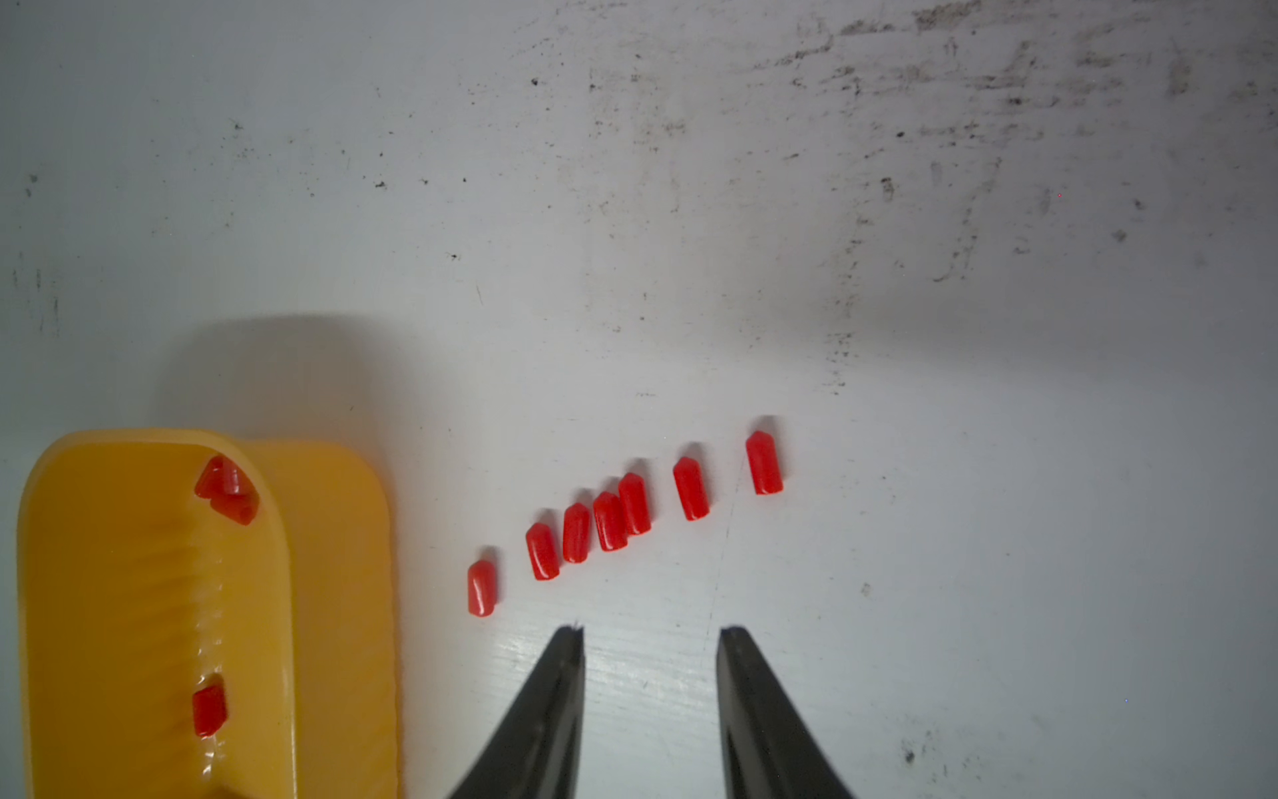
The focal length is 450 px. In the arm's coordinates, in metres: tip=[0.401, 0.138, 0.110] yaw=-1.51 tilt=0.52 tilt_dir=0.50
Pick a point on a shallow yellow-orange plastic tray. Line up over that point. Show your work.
Shallow yellow-orange plastic tray: at (162, 594)
Where the gripper would land: (698, 522)
Offset right in the picture ≈ -0.302 m
Offset up in the picture ≈ -0.057 m
Picture right, in the arm's axes = (cos(yaw), sin(yaw)) = (cos(-1.51), sin(-1.51)) = (0.061, -0.998)
Picture up, in the arm's axes = (-sin(yaw), cos(yaw)) = (0.998, 0.061)
Move = offset right · picture right + offset up · picture up = -0.302 · (0.061, -0.998) + (-0.057) · (0.998, 0.061) = (-0.075, 0.298) m
Target = tip + move = (0.401, 0.138) + (-0.075, 0.298) = (0.326, 0.436) m
Length of the move = √((-0.075)² + 0.298²) = 0.307 m
Lined up to begin with (within 0.02 m)? 0.307 ≥ 0.02, so no
